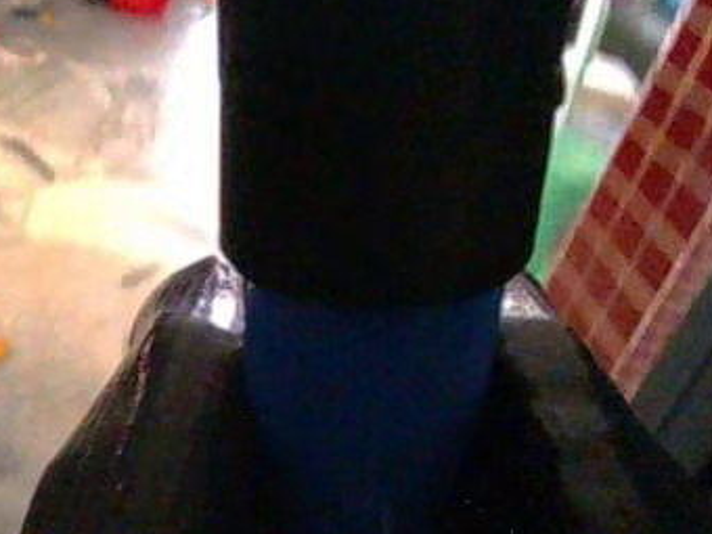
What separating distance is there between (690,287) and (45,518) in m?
0.645

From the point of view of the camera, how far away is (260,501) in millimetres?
72

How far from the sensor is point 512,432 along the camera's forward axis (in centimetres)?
6.9

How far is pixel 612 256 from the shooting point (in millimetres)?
745

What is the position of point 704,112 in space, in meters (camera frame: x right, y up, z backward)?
(0.255, 0.115, -0.666)

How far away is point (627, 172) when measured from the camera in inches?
29.38

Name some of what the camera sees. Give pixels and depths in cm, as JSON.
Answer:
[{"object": "blue handle", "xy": [365, 424], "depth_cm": 6.6}]

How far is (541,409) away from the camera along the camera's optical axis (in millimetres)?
68

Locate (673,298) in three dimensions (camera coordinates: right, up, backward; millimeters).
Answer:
(231, -23, -664)

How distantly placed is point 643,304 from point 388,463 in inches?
26.10

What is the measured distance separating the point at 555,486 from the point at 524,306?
0.91 inches

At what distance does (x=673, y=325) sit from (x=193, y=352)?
637 mm

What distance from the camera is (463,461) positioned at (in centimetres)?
7.2

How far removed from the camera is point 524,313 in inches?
3.20

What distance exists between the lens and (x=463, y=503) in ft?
0.246
